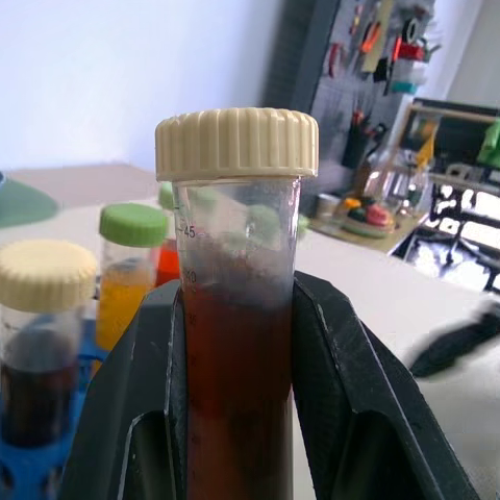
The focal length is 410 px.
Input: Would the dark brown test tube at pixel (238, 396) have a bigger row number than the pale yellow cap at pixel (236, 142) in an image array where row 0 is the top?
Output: yes
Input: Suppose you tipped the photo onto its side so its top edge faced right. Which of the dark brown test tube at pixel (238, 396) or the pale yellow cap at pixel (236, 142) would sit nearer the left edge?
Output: the dark brown test tube
